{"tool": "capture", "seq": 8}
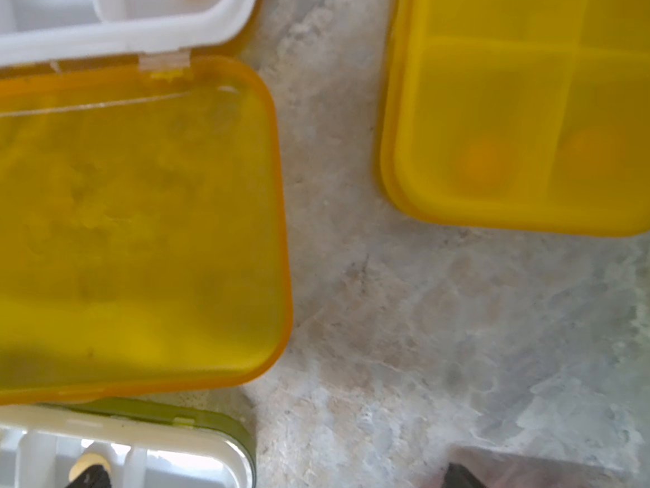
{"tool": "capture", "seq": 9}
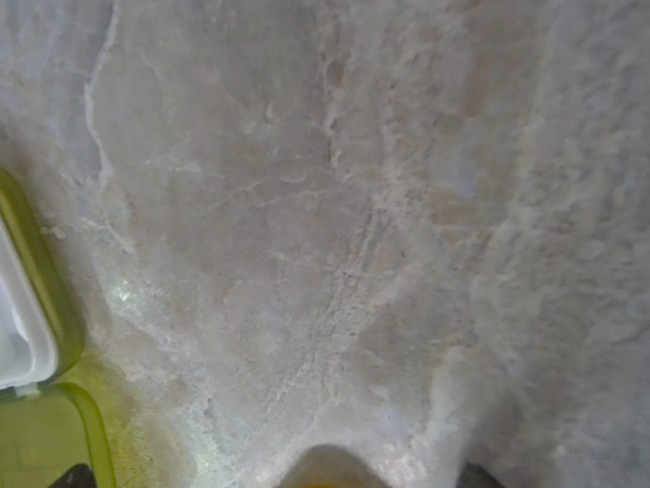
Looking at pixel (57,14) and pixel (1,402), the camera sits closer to pixel (57,14).
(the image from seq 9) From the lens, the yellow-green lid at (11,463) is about 0.131 metres away.
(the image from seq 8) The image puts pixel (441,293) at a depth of 0.120 metres.
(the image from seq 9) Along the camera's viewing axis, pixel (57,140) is 0.109 metres out.
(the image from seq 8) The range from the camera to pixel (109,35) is 0.084 metres.
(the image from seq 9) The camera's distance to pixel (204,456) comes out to 0.120 metres.
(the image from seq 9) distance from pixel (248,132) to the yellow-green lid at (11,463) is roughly 0.157 metres
